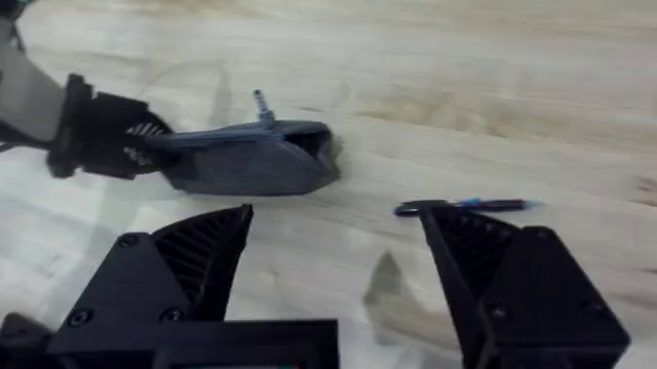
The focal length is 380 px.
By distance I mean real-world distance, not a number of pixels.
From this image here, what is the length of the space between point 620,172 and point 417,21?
0.943 ft

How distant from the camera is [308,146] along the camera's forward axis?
417 millimetres

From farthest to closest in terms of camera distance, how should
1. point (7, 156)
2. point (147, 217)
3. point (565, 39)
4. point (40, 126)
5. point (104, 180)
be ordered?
point (7, 156) → point (104, 180) → point (147, 217) → point (565, 39) → point (40, 126)

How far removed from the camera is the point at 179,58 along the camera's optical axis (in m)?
0.594

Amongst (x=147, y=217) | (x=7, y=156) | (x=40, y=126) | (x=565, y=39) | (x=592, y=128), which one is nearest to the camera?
(x=40, y=126)

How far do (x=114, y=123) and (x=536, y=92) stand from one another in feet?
1.525

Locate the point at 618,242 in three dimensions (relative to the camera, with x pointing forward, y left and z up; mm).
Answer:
(347, -265, -59)

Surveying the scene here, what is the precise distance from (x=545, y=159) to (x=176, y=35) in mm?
568

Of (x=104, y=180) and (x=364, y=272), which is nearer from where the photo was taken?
(x=364, y=272)

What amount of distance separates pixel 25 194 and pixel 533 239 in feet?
2.446

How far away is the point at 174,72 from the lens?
0.588 meters

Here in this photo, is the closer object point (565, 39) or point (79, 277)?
point (565, 39)

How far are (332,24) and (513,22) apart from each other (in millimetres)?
231

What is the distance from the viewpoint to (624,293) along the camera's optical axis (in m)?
0.335

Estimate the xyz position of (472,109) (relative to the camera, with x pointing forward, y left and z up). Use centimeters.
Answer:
(42.5, -15.8, 7.9)

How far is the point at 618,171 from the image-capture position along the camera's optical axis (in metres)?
0.363

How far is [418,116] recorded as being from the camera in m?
0.443

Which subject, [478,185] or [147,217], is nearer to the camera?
[478,185]

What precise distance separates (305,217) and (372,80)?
0.193 meters

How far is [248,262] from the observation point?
45.6 cm

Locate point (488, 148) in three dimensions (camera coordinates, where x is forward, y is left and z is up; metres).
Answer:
(0.407, -0.168, 0.034)

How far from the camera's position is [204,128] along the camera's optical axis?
536 mm

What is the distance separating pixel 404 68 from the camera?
1.533 ft
